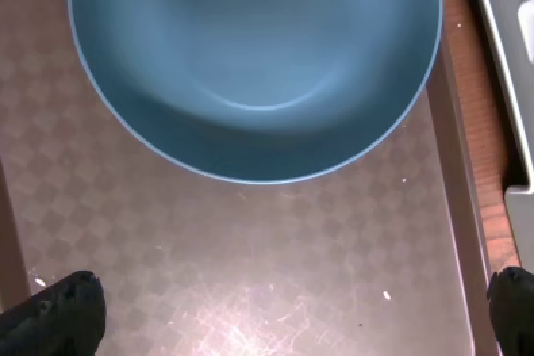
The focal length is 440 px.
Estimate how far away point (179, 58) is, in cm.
27.3
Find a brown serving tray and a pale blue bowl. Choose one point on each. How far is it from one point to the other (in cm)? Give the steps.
Brown serving tray: pixel (310, 279), depth: about 28.8 cm
Pale blue bowl: pixel (256, 10), depth: about 28.3 cm
Difference in the image plane: about 17.8 cm
Depth difference = 28.8 - 28.3 = 0.5 cm
Straight-line distance = sqrt(difference in the image plane^2 + depth difference^2) = sqrt(17.8^2 + 0.5^2) = 17.8 cm
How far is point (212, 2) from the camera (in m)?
0.278
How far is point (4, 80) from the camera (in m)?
0.262
